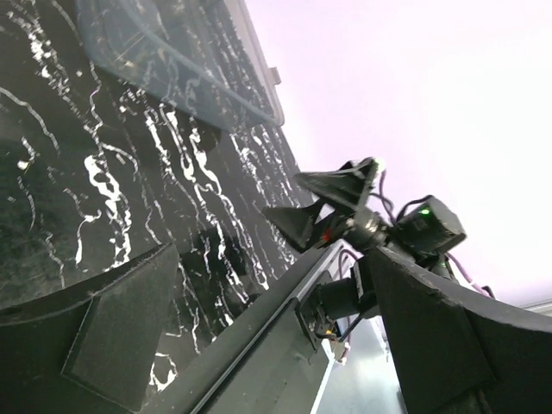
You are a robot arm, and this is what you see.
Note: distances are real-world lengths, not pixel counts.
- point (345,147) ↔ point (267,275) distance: 47 centimetres
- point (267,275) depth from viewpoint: 48 centimetres
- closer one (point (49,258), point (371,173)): Point (49,258)
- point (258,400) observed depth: 35 centimetres
